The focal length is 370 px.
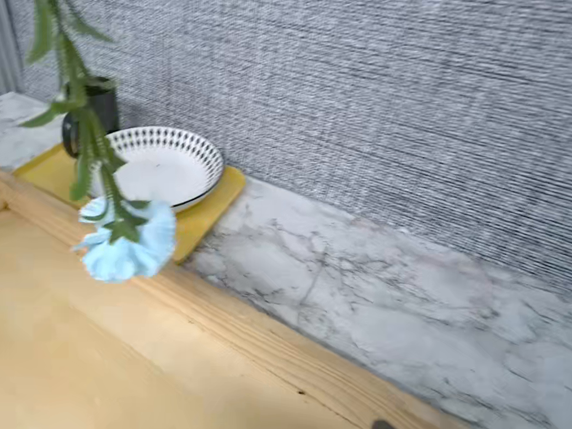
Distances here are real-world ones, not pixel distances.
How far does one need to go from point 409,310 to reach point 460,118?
193mm

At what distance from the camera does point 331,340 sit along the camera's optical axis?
1.298 ft

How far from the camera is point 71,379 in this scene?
11.21 inches

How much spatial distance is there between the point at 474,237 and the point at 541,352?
11.9cm

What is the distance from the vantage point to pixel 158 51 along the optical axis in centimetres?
57.4

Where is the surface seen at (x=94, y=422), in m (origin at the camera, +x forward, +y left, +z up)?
(0.265, 0.154, -0.160)

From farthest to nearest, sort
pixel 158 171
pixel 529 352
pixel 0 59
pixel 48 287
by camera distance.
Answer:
pixel 0 59, pixel 158 171, pixel 529 352, pixel 48 287

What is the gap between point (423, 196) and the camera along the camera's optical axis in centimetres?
49.6

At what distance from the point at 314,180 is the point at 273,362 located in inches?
10.80

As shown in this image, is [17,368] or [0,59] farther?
[0,59]

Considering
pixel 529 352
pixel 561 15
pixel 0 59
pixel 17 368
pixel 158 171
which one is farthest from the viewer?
pixel 0 59

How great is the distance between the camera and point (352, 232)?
516 millimetres

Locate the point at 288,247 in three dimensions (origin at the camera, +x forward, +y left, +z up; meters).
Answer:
(0.484, 0.002, -0.039)

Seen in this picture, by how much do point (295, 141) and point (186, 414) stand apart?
1.188 feet

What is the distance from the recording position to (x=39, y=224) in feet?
1.322

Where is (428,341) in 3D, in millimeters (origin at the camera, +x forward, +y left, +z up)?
(419, -134, -120)

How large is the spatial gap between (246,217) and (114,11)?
0.397m

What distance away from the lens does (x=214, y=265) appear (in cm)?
43.5

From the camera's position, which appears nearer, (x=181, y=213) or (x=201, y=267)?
(x=201, y=267)

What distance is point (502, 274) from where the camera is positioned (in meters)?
0.518

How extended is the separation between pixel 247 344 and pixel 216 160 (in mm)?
276

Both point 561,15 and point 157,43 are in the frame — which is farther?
point 157,43

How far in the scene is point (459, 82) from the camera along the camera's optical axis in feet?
1.448
